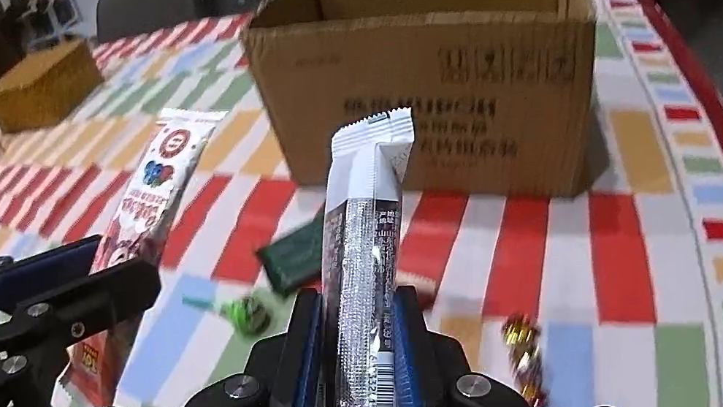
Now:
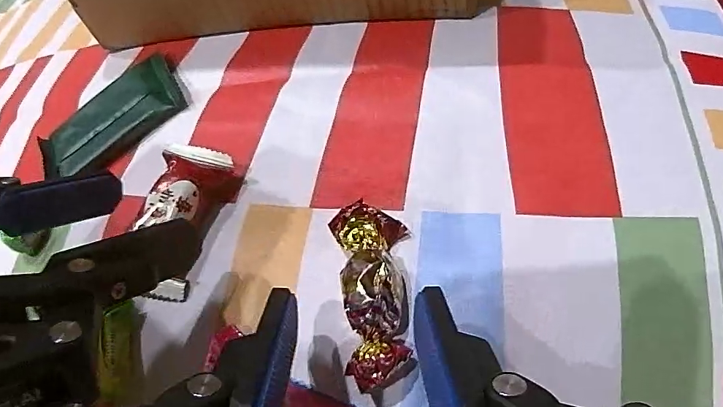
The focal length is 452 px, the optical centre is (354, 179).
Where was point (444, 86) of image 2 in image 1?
[557, 245]
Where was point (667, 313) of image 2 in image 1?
[682, 376]
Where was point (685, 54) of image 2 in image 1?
[705, 220]
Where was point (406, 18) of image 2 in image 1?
[532, 198]
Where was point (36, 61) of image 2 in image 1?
[214, 175]
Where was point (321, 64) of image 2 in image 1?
[480, 227]
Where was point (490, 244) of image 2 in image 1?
[585, 342]
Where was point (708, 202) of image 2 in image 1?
[709, 314]
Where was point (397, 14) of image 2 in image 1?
[527, 195]
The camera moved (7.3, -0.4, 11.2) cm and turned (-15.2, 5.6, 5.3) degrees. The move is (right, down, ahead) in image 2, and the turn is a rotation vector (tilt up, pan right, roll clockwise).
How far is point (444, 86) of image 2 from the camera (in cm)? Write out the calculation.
Same point in image 1: (557, 245)
Lens distortion: too large to triangulate
Depth by eye ≈ 18.5 cm
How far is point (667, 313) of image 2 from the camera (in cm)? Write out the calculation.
Same point in image 1: (682, 376)
Lens distortion: too large to triangulate
Depth by eye ≈ 11.9 cm
